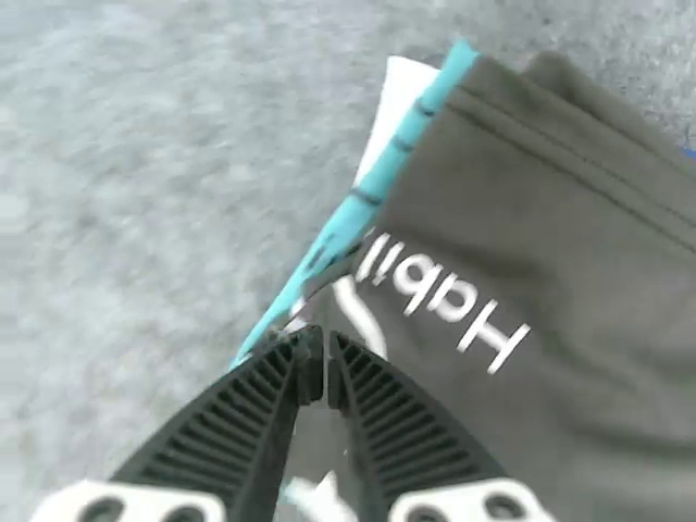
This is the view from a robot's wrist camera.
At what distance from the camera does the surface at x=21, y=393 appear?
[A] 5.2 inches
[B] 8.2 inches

B

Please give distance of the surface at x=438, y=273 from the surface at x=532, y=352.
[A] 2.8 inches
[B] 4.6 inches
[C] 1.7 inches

C

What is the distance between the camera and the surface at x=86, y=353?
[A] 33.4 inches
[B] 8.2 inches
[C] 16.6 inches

B

